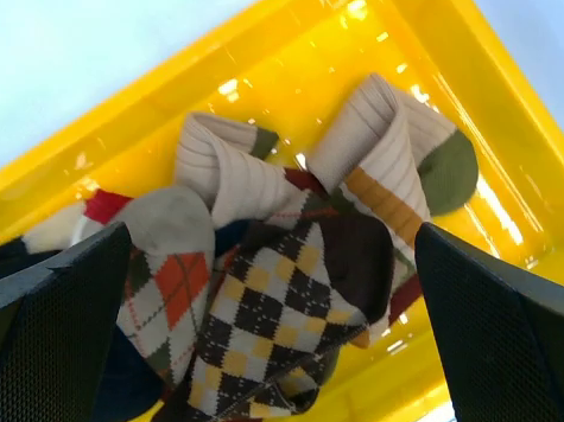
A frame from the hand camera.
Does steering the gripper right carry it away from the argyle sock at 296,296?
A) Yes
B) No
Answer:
B) No
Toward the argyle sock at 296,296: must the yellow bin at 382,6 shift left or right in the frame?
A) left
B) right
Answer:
A) left
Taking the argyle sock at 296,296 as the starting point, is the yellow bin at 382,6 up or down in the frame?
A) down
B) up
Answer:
B) up
